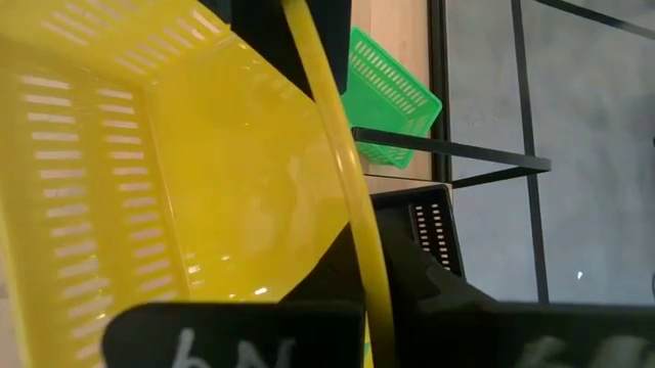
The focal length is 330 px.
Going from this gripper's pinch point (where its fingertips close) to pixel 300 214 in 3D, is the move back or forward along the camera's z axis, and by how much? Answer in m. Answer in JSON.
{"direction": "forward", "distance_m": 0.080}

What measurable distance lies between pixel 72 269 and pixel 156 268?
0.147 feet

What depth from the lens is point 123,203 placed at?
19.2 cm

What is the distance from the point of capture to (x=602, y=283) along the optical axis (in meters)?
1.651

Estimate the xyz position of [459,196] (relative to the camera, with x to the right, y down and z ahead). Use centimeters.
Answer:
(56.5, 5.7, 143.0)

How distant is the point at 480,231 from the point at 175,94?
1.470m

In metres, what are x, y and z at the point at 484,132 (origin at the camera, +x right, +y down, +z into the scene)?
(0.728, -0.238, 1.537)

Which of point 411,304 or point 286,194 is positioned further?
point 286,194

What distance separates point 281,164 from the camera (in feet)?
0.635

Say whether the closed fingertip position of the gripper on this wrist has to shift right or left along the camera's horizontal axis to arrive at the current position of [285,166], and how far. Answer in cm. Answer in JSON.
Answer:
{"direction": "left", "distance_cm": 3.5}

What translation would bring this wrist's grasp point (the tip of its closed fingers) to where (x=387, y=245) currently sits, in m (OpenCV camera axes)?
(0.005, -0.002, -0.023)

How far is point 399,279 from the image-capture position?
6.8 centimetres

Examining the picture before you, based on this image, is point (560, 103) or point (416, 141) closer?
point (416, 141)

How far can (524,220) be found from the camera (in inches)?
60.68

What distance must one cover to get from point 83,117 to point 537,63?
2094mm

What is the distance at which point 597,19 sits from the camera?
6.604ft

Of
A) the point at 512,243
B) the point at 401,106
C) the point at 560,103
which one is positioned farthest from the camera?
the point at 560,103

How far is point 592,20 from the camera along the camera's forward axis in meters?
1.995

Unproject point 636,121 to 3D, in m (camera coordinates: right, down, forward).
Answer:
(1.841, -0.372, 1.962)

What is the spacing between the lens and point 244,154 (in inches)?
7.95

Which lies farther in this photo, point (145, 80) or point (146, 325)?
point (145, 80)

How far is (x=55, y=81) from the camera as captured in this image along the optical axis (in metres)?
0.177

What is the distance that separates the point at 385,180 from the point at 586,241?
179.4cm

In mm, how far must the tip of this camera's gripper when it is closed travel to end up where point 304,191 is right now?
84

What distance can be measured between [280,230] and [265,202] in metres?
0.019

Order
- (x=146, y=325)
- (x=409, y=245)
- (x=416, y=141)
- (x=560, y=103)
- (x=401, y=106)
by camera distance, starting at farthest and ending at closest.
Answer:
(x=560, y=103), (x=401, y=106), (x=416, y=141), (x=409, y=245), (x=146, y=325)

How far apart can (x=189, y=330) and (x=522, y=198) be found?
178.5 centimetres
